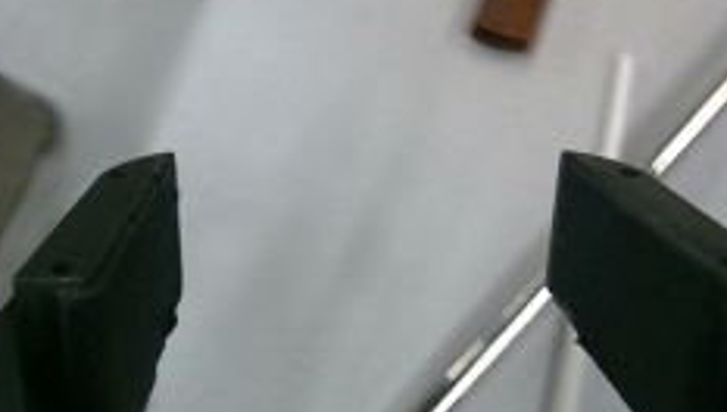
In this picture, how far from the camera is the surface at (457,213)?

Roughly 18.0 cm from the viewpoint.

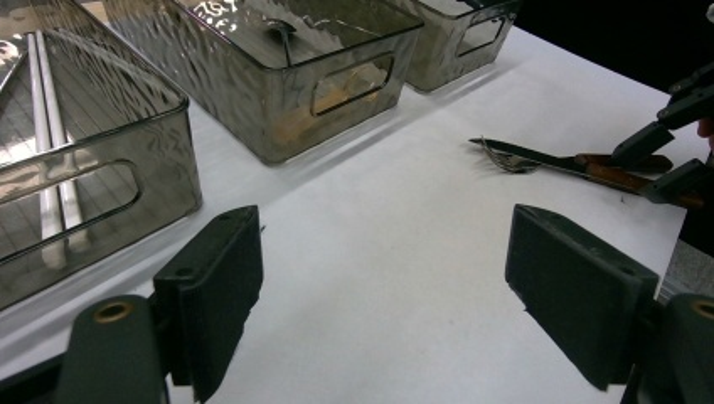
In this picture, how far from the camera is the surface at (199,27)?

Roughly 23.5 cm from the viewpoint.

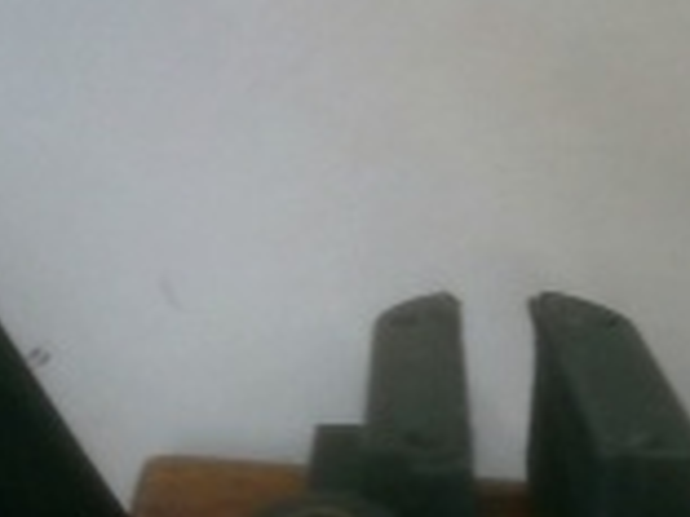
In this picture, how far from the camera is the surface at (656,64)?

Roughly 14.3 cm from the viewpoint.

